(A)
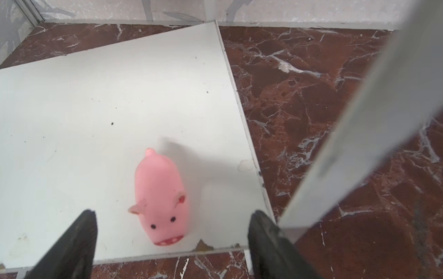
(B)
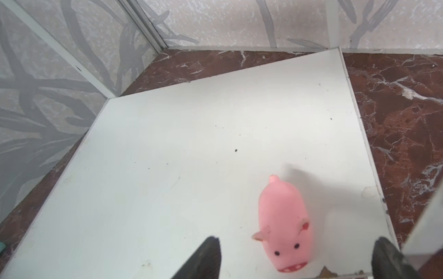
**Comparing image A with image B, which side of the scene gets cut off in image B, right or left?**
Right.

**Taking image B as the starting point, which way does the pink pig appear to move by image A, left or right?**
Left.

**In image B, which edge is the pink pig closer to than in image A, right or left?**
Right.

